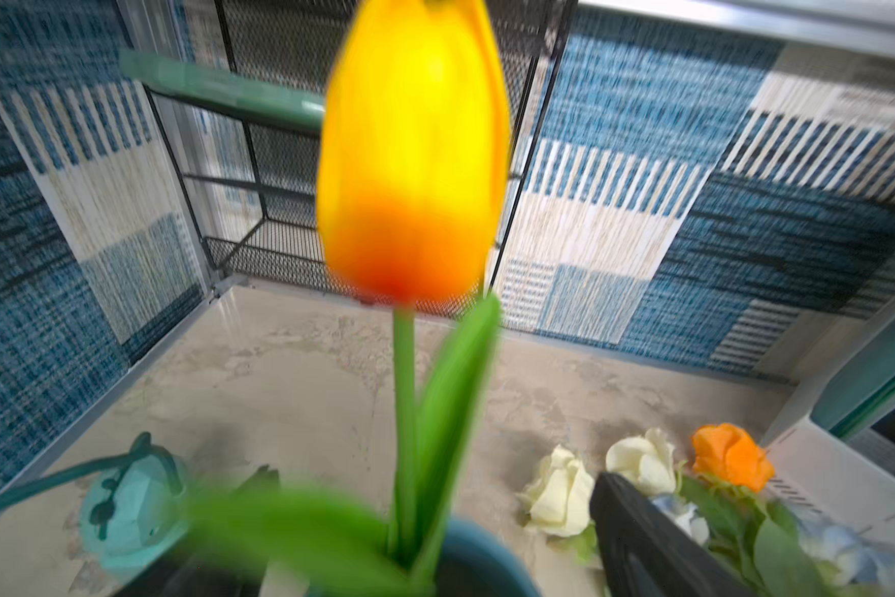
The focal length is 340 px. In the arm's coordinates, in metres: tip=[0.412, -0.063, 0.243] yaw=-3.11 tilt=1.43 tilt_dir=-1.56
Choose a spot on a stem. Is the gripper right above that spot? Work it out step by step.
Stem: at (406, 409)
Spot straight below the gripper: (440, 489)
Gap right in the picture ≈ -0.012 m
Gap up in the picture ≈ 0.000 m
Picture right, in the arm's axes = (cos(yaw), sin(yaw)) = (cos(-3.11), sin(-3.11)) = (-1.000, -0.032)
Picture up, in the arm's axes = (-sin(yaw), cos(yaw)) = (0.032, -1.000)
Move = gap right × picture right + gap up × picture up = -0.012 × (-1.000, -0.032) + 0.000 × (0.032, -1.000) = (0.012, 0.000) m
Target = tip + move = (0.412, -0.063) + (0.012, 0.000) = (0.424, -0.063) m
Distance to move = √(0.012² + 0.000²) = 0.012 m
Lined up (within 0.02 m)? 0.012 < 0.02, so yes
